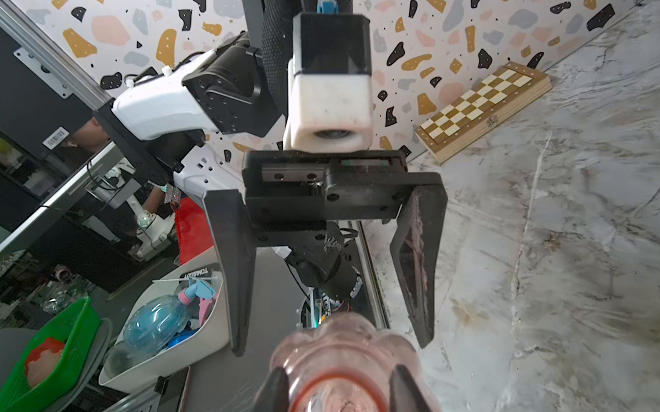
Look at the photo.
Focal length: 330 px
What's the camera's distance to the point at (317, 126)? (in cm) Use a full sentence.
In camera coordinates, the point at (317, 126) has a depth of 12.4 cm.
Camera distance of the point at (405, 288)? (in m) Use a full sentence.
The distance between the lens and the point at (405, 288) is 0.192 m.
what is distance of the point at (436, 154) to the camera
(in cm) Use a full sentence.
The point at (436, 154) sits 63.8 cm from the camera.
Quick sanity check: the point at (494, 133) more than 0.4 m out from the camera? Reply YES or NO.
YES
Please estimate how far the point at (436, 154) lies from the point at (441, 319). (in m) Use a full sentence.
The vector from the point at (436, 154) to the point at (441, 319) has a length of 0.313 m.
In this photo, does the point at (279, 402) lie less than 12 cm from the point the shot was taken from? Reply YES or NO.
YES
